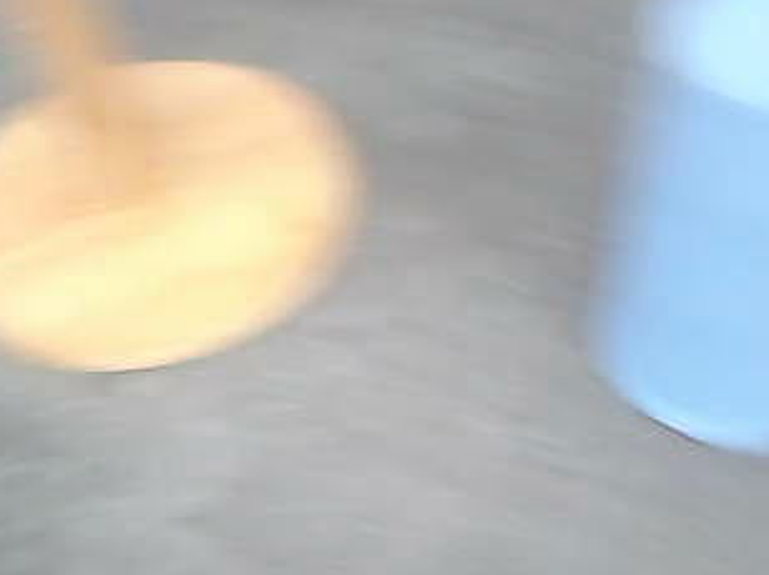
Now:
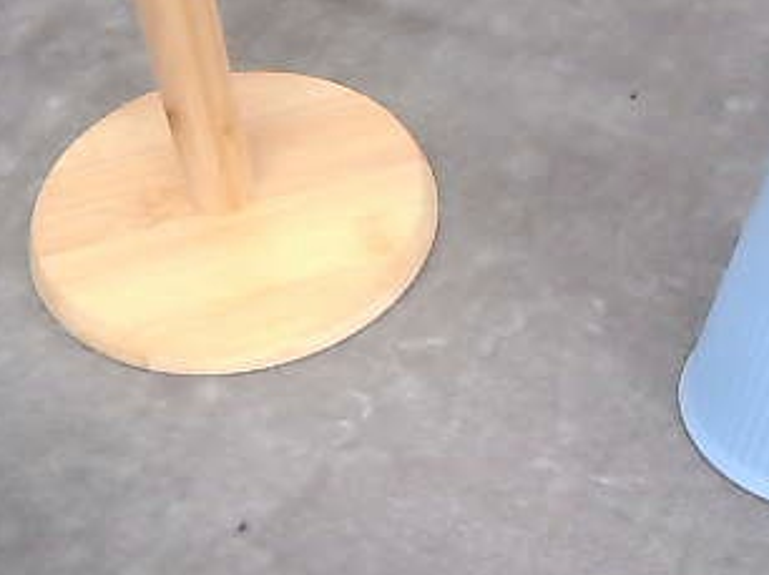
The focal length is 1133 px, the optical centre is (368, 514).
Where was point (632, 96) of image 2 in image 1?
[538, 51]
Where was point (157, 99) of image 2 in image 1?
[57, 101]
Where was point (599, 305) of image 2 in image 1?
[522, 264]
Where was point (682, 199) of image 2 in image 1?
[592, 151]
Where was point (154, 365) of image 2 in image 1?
[82, 365]
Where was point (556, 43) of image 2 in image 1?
[456, 7]
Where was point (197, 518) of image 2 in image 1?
[141, 513]
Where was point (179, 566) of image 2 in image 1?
[127, 562]
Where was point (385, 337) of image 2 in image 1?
[312, 316]
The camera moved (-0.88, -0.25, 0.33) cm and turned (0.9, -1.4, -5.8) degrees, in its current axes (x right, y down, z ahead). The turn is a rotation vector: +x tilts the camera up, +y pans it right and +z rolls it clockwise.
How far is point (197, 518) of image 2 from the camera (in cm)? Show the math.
Match in image 1: (141, 513)
Lens distortion: small
Corrected for the turn = (141, 513) rotated by (-0.9, 1.4, 5.8) degrees = (170, 509)
Parallax in x = 170 - 197 = -27 px
Pixels from centre = 170 - 368 = -198 px
Depth = (focal length * move right - pixels from centre * move ahead) / parallax = (1133 * (-0.88) - (-198) * 0.33) / (-27) = (-997.04 - (-65.34)) / (-27) = -931.7 / (-27) = 34.5 cm
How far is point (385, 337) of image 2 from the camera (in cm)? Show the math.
Match in image 1: (312, 316)
Lens distortion: small
Corrected for the turn = (312, 316) rotated by (-0.9, 1.4, 5.8) degrees = (359, 331)
Parallax in x = 359 - 385 = -26 px
Pixels from centre = 359 - 368 = -9 px
Depth = (focal length * move right - pixels from centre * move ahead) / parallax = (1133 * (-0.88) - (-9) * 0.33) / (-26) = (-997.04 - (-2.97)) / (-26) = -994.07 / (-26) = 38.2 cm
